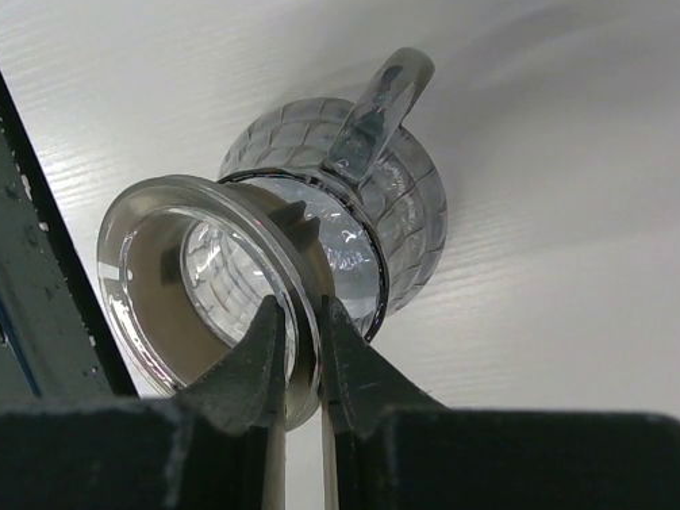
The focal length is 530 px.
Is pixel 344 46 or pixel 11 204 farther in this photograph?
pixel 11 204

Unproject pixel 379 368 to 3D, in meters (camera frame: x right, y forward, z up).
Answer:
(0.007, 0.092, -0.020)

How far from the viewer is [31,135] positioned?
286 mm

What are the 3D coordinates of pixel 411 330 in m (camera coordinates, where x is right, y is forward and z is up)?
(0.037, 0.277, -0.039)

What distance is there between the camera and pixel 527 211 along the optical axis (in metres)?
0.246

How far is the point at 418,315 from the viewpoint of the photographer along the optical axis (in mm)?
273

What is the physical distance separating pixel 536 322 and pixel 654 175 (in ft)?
0.275

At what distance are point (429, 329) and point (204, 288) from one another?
0.140 meters

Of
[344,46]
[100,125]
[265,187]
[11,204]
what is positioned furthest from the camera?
[11,204]

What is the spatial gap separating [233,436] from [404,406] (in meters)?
0.037

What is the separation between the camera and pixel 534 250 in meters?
0.251

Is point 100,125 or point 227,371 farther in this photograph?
point 100,125

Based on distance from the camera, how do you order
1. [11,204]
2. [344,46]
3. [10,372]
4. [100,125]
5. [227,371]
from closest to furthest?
[227,371], [344,46], [100,125], [11,204], [10,372]

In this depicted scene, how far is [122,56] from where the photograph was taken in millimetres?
260

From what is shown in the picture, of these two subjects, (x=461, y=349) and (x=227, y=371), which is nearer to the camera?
(x=227, y=371)

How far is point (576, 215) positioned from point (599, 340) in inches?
2.49

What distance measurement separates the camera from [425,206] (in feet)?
0.779

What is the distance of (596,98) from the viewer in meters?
0.225

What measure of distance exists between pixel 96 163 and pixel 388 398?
10.16 inches

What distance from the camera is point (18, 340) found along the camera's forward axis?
33.4cm

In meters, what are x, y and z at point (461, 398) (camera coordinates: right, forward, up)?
(0.064, 0.284, -0.076)

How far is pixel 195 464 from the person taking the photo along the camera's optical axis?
0.109 ft

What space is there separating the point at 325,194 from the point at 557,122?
0.414 ft
